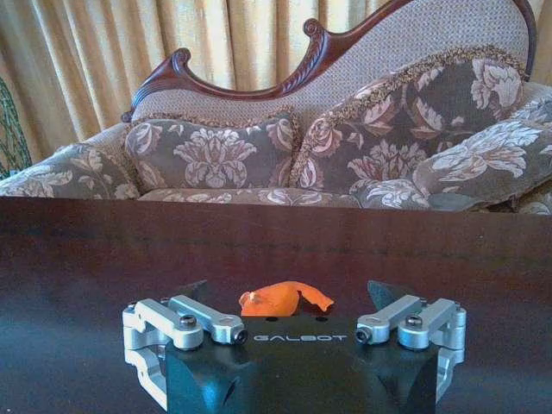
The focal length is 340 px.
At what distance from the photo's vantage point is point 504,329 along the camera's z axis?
0.203 metres

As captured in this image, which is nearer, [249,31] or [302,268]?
[302,268]

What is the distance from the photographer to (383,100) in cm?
114.2

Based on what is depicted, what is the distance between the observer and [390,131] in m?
1.150

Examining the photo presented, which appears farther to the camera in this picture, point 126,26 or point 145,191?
point 126,26

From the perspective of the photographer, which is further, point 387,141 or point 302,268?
point 387,141

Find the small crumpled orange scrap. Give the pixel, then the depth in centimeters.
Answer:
(284, 298), 21.7 centimeters

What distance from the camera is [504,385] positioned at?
17.4cm

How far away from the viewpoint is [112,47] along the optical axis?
199.2 cm

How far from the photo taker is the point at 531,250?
0.265 m

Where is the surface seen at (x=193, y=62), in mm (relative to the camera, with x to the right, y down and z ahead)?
(-457, -854, 1953)

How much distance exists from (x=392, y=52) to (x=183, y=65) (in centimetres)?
86.4

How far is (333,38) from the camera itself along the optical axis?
1.336 meters

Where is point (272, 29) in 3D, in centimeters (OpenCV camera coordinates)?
(0.3, -96.5, 180.3)

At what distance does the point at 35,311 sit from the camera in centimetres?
24.1

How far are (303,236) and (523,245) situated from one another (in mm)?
179

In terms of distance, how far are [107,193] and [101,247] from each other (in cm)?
100.2

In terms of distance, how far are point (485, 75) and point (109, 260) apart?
119.8 centimetres
